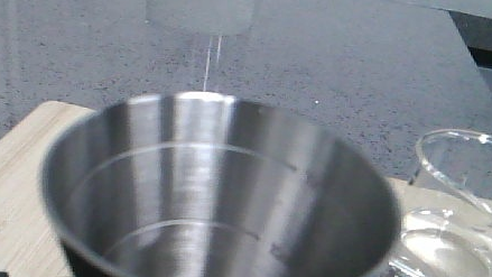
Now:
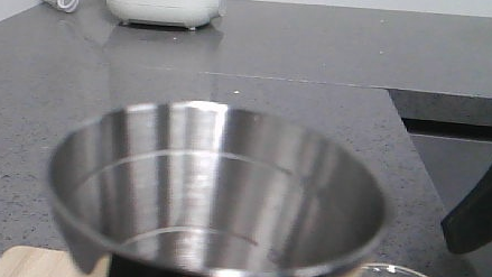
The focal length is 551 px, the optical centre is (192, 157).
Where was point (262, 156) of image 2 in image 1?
moved
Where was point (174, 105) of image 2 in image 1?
moved
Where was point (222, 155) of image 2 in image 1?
moved
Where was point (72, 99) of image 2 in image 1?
out of view
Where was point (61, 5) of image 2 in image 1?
out of view
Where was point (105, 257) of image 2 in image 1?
on the gripper
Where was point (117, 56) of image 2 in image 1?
out of view
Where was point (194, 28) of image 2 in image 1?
out of view
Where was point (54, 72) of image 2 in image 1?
out of view
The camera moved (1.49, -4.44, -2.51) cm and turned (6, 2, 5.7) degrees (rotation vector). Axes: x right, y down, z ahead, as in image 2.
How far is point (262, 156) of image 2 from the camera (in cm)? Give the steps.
In image 1: it moved, so can't triangulate
Depth ~ 11.8 cm
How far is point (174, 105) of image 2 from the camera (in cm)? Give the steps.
In image 1: it moved, so can't triangulate
Depth ~ 11.3 cm
